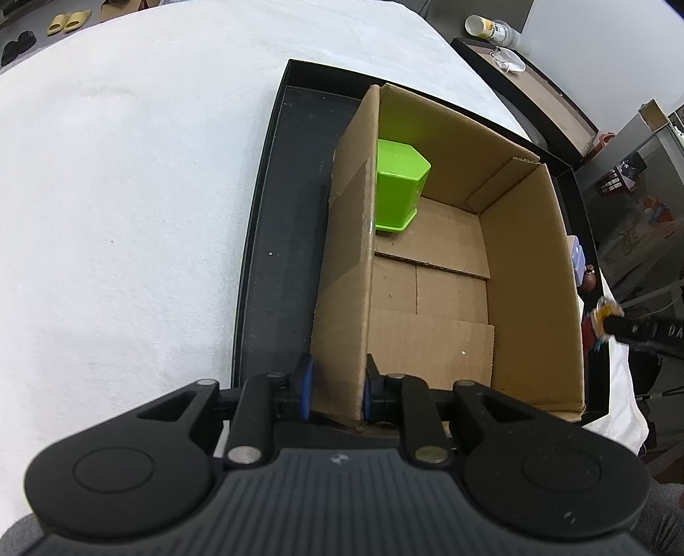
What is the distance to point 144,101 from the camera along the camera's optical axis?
23.4 centimetres

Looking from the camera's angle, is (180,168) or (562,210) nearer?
(180,168)

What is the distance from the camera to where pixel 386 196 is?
0.669 feet

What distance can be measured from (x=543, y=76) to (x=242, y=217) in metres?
0.95

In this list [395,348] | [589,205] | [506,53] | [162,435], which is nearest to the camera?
[162,435]

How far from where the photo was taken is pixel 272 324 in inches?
7.85

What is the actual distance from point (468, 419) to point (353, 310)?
7.2 centimetres

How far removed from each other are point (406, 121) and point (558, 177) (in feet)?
1.09

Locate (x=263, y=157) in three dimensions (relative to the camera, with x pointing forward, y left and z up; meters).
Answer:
(0.211, 0.056, 0.086)

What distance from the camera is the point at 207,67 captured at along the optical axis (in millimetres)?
270

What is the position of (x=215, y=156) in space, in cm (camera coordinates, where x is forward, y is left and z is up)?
(23.5, 10.3, 10.0)

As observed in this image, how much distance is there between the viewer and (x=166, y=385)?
0.17 m

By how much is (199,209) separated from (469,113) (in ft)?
0.96

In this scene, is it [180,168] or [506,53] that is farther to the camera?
[506,53]

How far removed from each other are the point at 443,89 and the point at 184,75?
1.080 ft

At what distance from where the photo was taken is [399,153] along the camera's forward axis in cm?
20.3

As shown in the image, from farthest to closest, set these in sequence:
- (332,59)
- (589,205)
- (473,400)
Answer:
(589,205)
(332,59)
(473,400)

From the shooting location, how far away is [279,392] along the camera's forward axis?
96 millimetres

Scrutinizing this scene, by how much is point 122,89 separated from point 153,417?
33.7cm

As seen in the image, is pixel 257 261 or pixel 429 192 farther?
pixel 429 192

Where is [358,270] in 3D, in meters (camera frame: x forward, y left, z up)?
(0.140, -0.007, 0.003)

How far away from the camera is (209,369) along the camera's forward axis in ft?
0.59

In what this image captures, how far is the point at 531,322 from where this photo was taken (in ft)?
0.66
